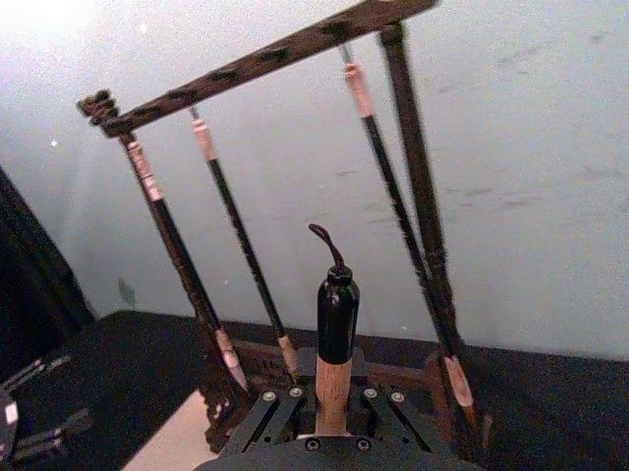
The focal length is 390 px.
(1) So how far away from us is the handle at (332, 388) in this picture? Tell me briefly.
Solution: Maybe 13.2 centimetres.
(2) Tell me the distance from the viewpoint to pixel (379, 87). Answer in a sentence.
Solution: I'd estimate 35.5 centimetres.
(3) Find the distance between pixel (324, 376) and the handle at (332, 388). Tell me briefly.
Solution: 0.6 centimetres
